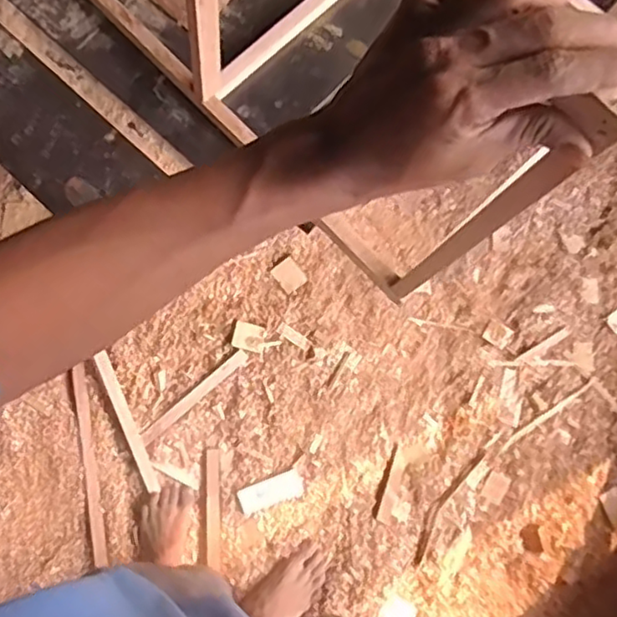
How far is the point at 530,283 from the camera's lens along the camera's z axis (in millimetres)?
1491

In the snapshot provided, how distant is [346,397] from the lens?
54.65 inches

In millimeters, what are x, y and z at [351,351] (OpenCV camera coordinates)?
(76, 84, 1397)

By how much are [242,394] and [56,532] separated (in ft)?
1.46

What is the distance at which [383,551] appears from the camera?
1.33 metres

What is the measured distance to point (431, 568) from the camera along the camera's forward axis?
4.402ft

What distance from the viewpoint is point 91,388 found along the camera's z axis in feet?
4.24

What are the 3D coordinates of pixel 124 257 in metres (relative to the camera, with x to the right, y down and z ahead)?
(-0.087, -0.024, 0.298)

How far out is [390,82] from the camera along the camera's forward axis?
308 millimetres

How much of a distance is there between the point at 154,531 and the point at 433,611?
0.54m

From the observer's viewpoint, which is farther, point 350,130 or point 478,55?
point 350,130

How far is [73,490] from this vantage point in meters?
1.24

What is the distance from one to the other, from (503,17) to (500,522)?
1247mm

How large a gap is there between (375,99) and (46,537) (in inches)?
45.67

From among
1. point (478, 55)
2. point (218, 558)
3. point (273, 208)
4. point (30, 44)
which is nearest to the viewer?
point (478, 55)

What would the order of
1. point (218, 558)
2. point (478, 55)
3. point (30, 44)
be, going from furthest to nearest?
point (218, 558)
point (30, 44)
point (478, 55)

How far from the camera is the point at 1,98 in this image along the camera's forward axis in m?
0.67

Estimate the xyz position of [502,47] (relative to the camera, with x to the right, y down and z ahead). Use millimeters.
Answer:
(79, -111, 289)

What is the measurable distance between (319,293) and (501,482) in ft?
1.66

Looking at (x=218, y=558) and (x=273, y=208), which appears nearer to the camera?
(x=273, y=208)

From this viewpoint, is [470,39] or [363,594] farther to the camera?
[363,594]

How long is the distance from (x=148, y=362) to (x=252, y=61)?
0.79 meters

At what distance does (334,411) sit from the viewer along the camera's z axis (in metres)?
1.38
